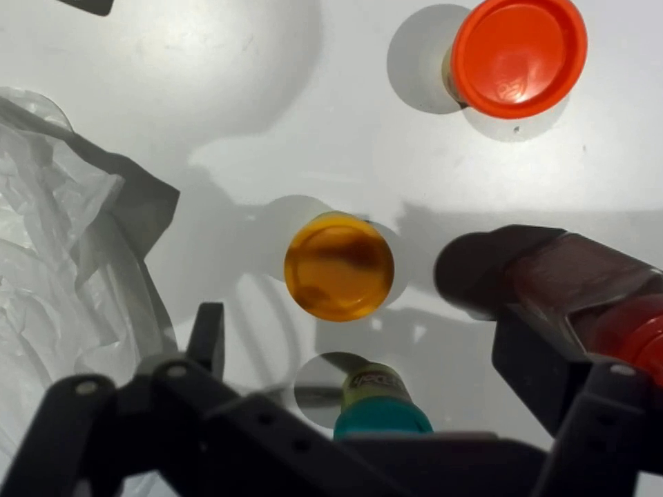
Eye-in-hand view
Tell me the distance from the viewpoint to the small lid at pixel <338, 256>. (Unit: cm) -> Roughly 23.7 cm from the viewpoint.
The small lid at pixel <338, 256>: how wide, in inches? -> Probably around 2.0 in.
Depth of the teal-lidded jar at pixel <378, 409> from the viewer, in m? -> 0.247 m, roughly.
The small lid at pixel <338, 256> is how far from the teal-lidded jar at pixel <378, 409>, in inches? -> They're about 3.1 in apart.
